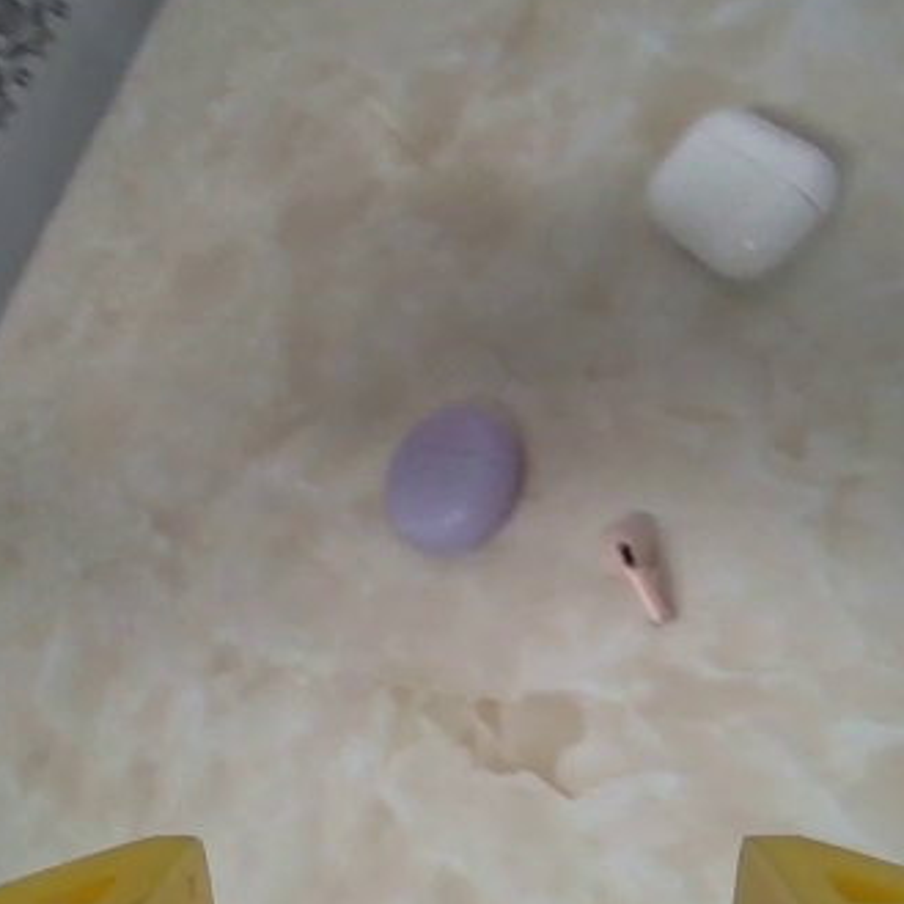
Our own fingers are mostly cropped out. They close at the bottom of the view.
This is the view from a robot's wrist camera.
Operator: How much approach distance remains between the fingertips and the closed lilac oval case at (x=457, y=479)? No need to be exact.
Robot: roughly 9 in
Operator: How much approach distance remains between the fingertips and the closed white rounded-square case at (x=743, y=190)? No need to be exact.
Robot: roughly 10 in
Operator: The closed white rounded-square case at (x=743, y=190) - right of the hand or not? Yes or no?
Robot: yes
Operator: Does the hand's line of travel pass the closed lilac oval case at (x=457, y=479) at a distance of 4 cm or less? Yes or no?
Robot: no
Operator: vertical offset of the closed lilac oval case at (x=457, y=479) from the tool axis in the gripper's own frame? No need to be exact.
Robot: 3 in down
